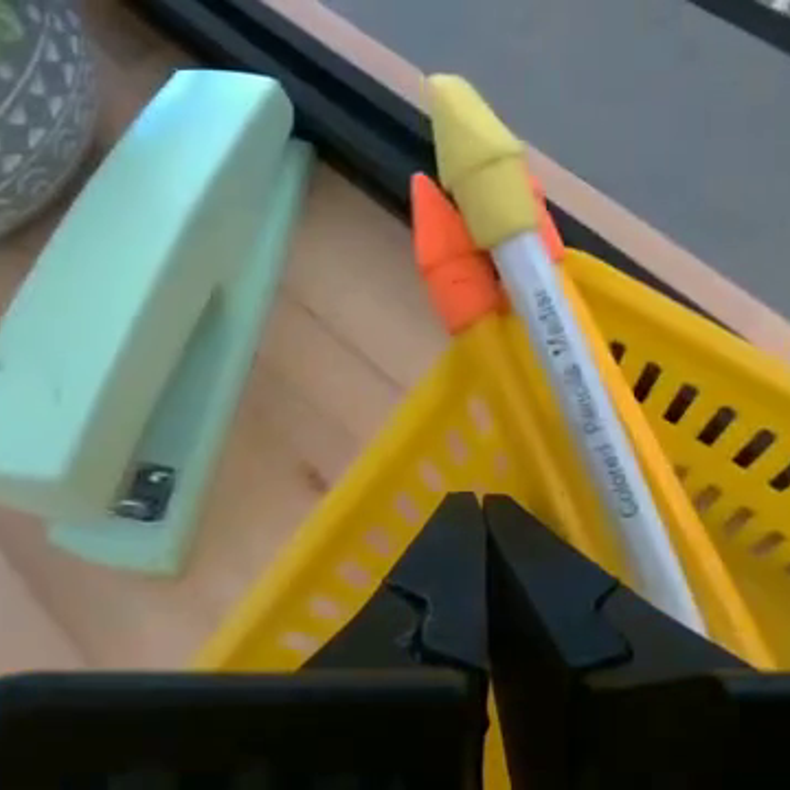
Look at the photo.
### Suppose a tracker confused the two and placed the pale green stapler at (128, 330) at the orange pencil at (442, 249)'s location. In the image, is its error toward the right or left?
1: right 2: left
1

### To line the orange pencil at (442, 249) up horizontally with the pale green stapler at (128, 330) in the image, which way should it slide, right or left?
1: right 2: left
2

